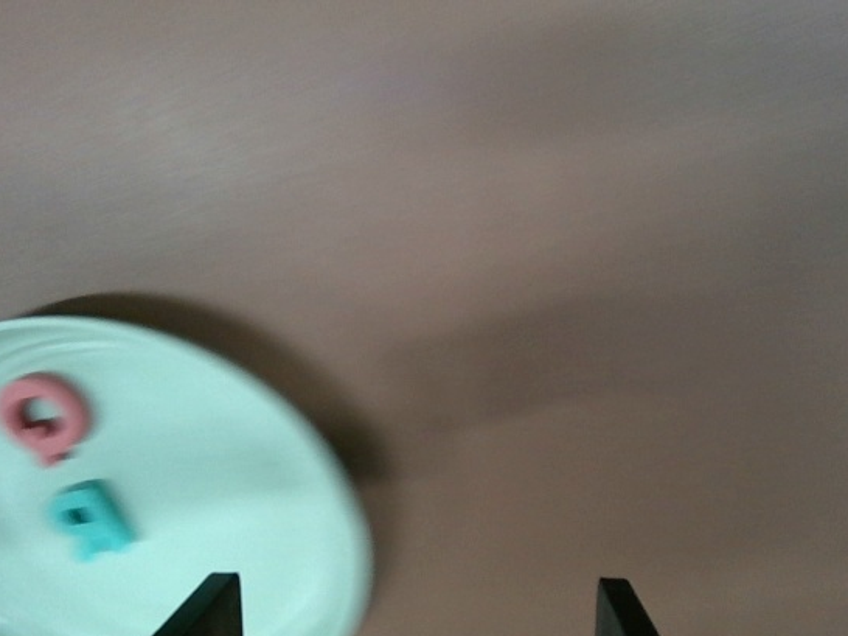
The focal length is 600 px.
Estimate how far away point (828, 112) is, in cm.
20.2
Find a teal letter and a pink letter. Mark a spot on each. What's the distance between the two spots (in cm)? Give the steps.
Teal letter: at (93, 518), depth ≈ 25.2 cm
Pink letter: at (44, 419), depth ≈ 23.7 cm
Difference in the image plane ≈ 4.4 cm
Depth difference = 25.2 − 23.7 = 1.5 cm
Distance = √(difference in the image plane² + depth difference²) = √(4.4² + 1.5²) = 4.6 cm
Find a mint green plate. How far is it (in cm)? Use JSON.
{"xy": [269, 512], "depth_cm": 25.7}
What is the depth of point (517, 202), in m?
0.213
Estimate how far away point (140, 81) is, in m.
0.197
